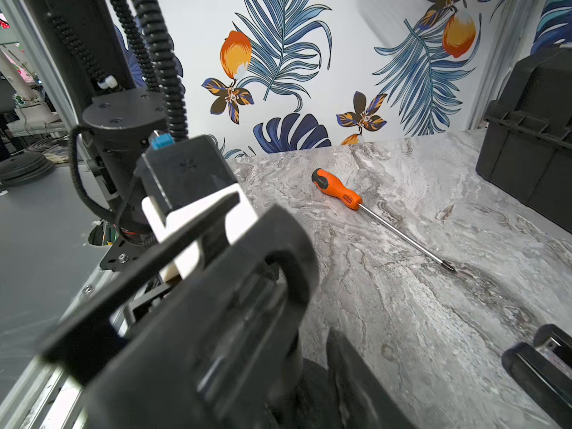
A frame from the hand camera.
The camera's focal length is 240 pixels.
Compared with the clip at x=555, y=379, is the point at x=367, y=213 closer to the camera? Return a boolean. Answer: false
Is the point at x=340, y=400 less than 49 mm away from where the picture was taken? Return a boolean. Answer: false
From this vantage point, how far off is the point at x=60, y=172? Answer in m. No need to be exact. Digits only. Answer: 0.60
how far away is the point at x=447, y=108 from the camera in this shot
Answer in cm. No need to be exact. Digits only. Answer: 67
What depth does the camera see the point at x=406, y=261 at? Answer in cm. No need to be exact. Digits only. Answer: 32
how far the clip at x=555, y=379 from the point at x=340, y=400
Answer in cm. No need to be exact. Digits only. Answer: 21
